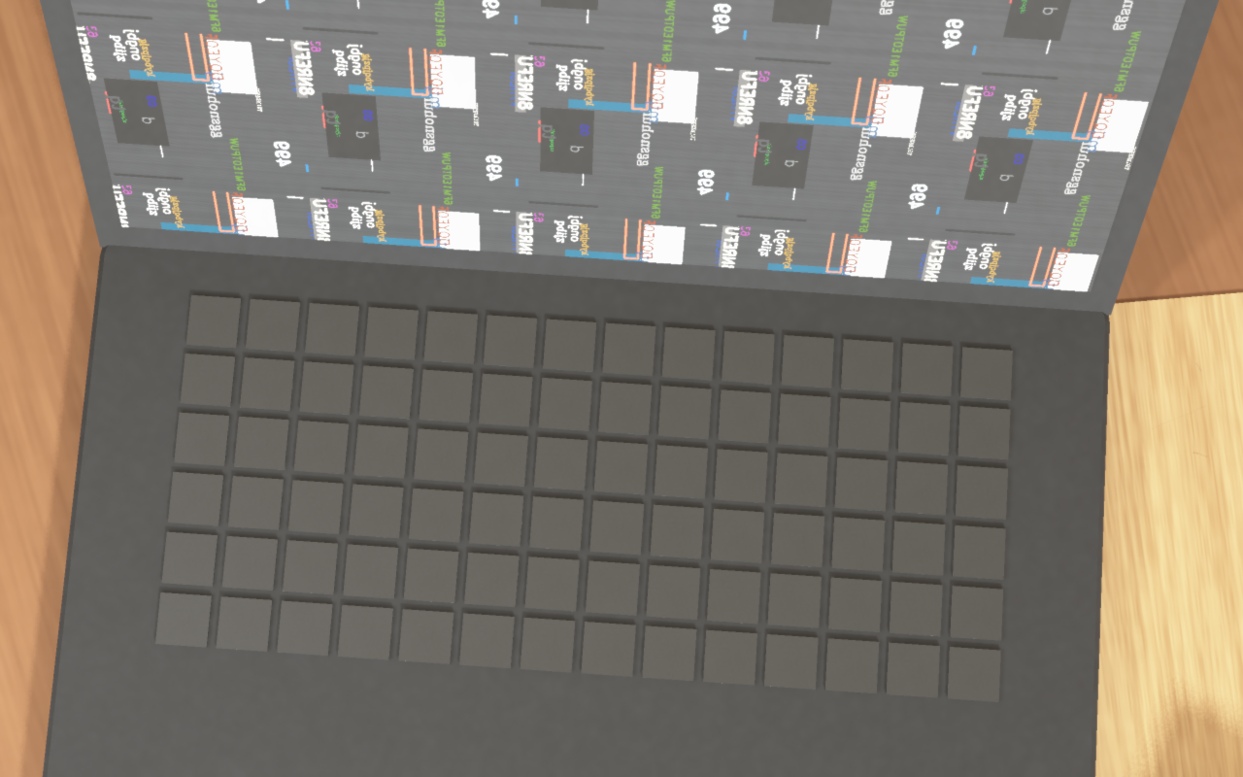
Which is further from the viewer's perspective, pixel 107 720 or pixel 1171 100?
pixel 107 720

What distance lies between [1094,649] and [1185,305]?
11.8cm

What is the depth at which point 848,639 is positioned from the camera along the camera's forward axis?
62.7cm

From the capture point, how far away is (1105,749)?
2.078 ft

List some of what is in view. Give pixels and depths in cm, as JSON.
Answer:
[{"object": "laptop", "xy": [599, 383], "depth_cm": 63.9}]

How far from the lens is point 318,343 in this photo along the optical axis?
0.640 metres

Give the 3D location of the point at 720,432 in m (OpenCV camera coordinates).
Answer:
(0.031, 0.014, 0.636)

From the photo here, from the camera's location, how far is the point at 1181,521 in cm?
64.5

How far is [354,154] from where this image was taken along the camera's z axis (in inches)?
23.89

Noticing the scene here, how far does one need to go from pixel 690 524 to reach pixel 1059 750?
0.438ft

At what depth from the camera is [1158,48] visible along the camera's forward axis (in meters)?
0.556

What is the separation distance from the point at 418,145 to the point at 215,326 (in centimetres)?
9.5

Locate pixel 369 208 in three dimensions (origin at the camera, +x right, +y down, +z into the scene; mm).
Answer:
(-78, -56, 625)

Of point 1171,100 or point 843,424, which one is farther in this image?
point 843,424

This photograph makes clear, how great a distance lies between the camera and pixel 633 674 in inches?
24.61

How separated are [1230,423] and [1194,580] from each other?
5.2 cm

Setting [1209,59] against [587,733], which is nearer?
[587,733]

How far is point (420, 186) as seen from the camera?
61.6 centimetres
